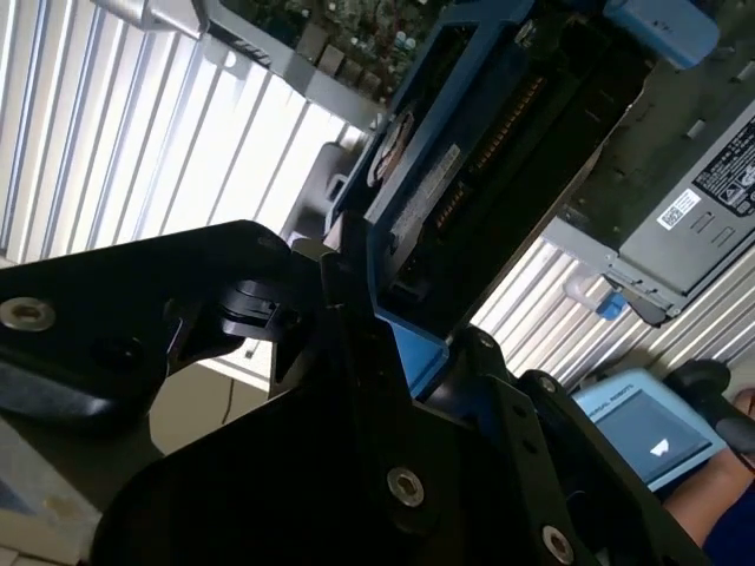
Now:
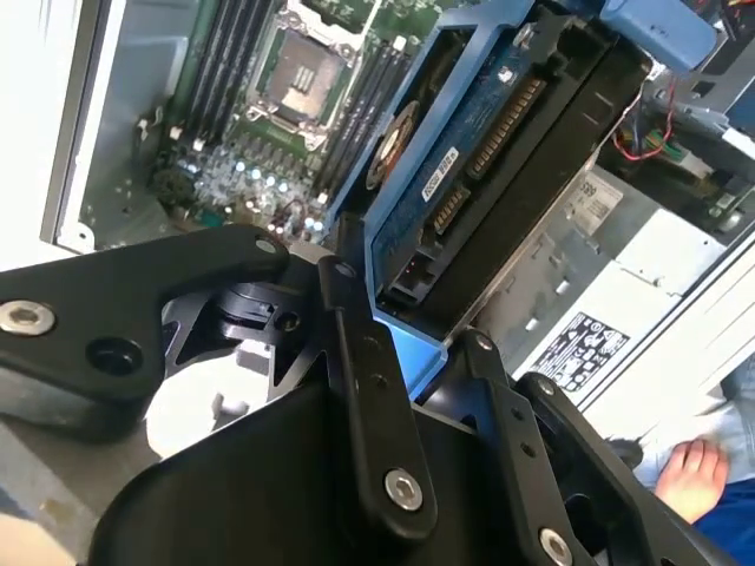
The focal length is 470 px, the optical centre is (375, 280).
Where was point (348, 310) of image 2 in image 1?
on the gripper
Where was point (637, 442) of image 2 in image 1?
[725, 364]
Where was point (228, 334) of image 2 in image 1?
moved
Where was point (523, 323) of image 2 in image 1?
[679, 133]
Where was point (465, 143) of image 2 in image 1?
moved
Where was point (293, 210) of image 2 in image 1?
[380, 21]
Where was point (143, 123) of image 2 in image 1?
out of view
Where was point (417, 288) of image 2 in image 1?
moved
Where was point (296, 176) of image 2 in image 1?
out of view
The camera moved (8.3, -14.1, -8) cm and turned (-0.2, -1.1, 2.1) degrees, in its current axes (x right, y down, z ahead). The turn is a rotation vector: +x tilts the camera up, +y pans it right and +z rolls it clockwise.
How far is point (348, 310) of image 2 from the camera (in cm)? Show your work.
Match in image 1: it moves with the camera, so can't triangulate
Estimated depth ≈ 9.9 cm
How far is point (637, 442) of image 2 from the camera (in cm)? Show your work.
Match in image 1: (725, 364)
Lens distortion: small
Corrected for the turn = (725, 364) rotated by (0.2, 1.1, -2.1) degrees = (742, 350)
Shift in x = 742 − 637 = 105 px
Pixels from centre = 742 − 375 = 367 px
Depth = (focal length × move right − pixels from centre × move ahead) ÷ shift = (470 × 8.3 − 367 × (-8)) ÷ 105 = (3901 − (-2936)) ÷ 105 = 6837 ÷ 105 = 65.1 cm
